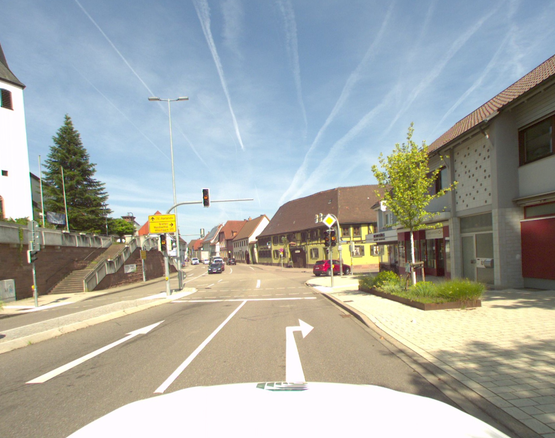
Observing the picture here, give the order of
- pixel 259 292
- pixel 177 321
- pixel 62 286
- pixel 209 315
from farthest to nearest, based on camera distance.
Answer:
pixel 62 286 → pixel 259 292 → pixel 209 315 → pixel 177 321

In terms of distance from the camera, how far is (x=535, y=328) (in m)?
5.59

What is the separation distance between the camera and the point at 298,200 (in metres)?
59.1

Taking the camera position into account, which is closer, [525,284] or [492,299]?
[492,299]

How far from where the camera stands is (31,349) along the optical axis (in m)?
5.90

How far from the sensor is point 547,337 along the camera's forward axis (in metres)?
4.96

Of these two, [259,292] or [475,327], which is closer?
[475,327]

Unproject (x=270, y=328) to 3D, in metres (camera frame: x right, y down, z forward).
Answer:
(-0.18, 2.55, 7.16)

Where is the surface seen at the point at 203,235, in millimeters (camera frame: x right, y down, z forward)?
(-8781, 1979, 37517)

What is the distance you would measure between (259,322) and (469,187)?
409 inches

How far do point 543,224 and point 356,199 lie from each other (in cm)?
3836

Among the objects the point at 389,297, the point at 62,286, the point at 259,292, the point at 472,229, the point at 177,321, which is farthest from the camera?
the point at 62,286

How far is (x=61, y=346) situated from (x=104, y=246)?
3048 cm

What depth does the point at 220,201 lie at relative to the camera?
18.0 metres

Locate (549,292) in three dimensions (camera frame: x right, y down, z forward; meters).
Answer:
(7.80, 2.09, 8.83)

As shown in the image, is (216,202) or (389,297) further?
(216,202)

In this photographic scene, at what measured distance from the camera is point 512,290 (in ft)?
32.9

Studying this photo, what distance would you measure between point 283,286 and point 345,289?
20.2 feet

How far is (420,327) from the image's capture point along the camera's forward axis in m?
6.45

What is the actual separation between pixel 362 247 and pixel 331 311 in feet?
119

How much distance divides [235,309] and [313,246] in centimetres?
3857

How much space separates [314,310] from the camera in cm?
979

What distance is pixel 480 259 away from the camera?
12.2 metres
